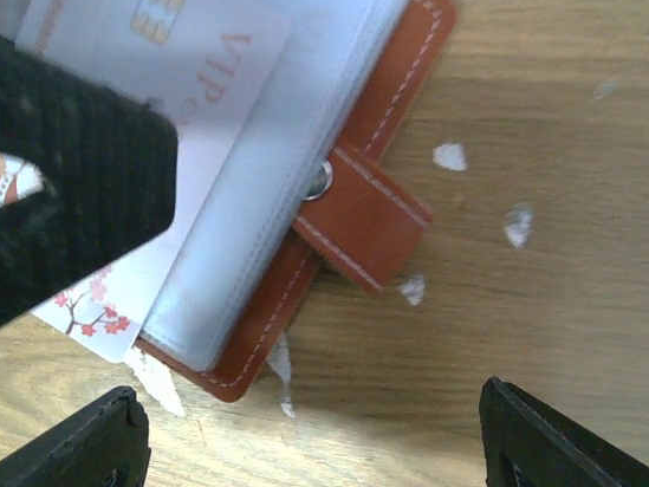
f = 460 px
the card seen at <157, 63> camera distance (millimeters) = 99
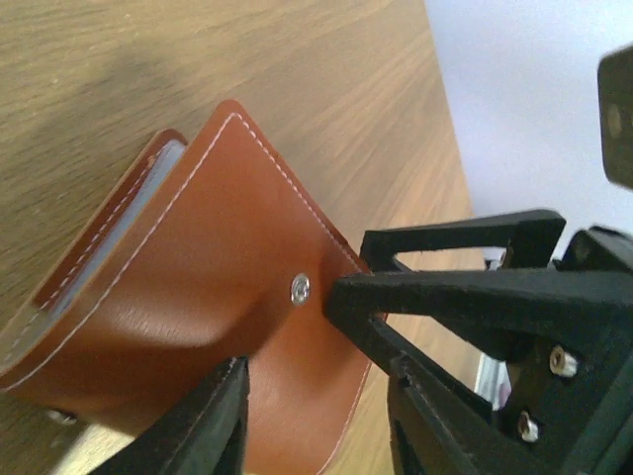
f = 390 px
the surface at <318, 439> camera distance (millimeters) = 123
